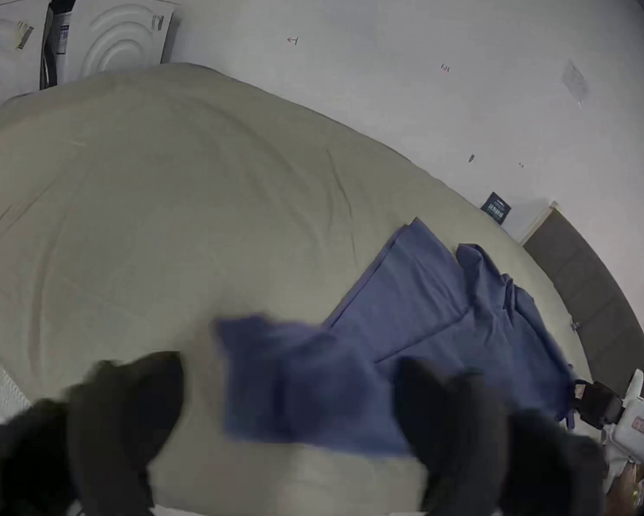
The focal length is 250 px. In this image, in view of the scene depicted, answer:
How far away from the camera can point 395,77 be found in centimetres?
83.7

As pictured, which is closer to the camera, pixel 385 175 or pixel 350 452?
pixel 350 452

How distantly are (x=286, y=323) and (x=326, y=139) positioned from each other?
550mm

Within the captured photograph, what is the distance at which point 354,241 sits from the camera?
0.320 meters

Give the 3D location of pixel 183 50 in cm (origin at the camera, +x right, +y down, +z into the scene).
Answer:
(-65.2, -104.4, 79.4)

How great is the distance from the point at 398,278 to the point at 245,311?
0.202 meters

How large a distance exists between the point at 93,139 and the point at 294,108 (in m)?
0.709

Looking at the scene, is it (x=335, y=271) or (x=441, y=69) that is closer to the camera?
(x=335, y=271)

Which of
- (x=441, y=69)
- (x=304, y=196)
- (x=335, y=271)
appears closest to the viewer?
(x=335, y=271)

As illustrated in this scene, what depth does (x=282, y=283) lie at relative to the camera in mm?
222

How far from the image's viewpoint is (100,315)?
0.406 feet

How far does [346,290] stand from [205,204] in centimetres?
17.8

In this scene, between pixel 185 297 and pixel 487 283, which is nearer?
pixel 185 297

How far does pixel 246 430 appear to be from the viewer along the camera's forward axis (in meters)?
0.129

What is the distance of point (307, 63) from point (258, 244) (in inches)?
40.10

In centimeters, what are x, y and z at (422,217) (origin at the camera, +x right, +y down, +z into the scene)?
(22.3, -8.7, 51.4)

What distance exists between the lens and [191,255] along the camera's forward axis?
0.638ft

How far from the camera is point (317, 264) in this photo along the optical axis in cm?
26.0

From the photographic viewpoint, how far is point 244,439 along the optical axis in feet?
0.411

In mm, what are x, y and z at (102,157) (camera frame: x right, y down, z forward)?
(-277, -130, 211)

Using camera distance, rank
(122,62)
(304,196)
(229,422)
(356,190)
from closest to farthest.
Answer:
(229,422) < (304,196) < (356,190) < (122,62)

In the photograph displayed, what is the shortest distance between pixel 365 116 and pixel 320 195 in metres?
0.830

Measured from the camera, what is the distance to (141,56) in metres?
0.605
